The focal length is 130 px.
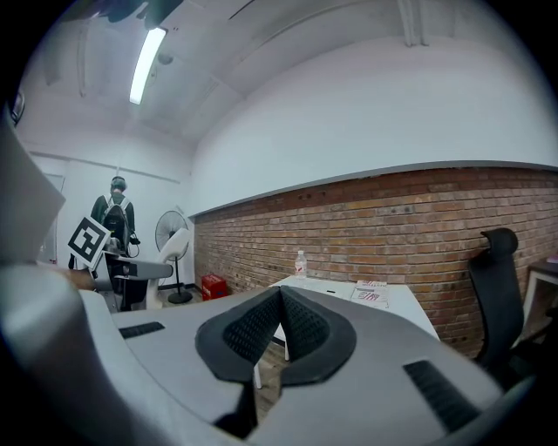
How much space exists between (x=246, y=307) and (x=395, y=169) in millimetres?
924

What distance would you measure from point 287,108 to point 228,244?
1.648 meters

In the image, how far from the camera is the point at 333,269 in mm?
843

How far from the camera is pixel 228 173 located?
148.3 centimetres

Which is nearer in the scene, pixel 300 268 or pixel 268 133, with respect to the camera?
pixel 300 268

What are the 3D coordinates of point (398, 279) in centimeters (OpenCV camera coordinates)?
(70.4, 34.1, 59.5)

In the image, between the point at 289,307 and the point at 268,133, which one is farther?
the point at 268,133

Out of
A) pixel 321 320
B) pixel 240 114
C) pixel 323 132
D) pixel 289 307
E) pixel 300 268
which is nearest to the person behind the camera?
pixel 321 320

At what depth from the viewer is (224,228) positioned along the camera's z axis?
168.4 cm

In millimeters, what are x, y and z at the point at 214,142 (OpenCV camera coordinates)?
(-1141, -1381, 1932)

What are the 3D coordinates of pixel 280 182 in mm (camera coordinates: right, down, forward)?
(1, -311, 1003)

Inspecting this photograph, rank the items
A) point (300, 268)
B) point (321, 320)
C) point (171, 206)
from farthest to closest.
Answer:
point (171, 206)
point (300, 268)
point (321, 320)

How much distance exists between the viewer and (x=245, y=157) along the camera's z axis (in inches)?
51.83

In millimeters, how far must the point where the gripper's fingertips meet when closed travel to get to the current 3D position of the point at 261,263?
1202

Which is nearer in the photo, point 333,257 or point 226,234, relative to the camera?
point 333,257

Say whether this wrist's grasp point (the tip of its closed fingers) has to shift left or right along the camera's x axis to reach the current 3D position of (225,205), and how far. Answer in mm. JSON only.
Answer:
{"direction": "left", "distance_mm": 645}

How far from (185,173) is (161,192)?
2.129 feet

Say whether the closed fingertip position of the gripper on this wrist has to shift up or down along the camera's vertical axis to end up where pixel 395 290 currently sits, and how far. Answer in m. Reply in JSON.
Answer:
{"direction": "down", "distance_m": 0.321}

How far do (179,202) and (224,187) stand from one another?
1.635 meters

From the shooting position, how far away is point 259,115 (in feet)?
4.158

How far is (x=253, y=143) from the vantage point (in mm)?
1264

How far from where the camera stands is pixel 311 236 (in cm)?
96.5

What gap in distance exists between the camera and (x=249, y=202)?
141.6 cm

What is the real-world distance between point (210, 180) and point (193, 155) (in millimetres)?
1576

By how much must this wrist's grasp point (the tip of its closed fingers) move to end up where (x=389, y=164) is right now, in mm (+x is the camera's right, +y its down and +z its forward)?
(609, -374, 464)

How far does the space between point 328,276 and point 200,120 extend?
316.2 cm

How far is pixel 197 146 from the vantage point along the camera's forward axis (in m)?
2.540
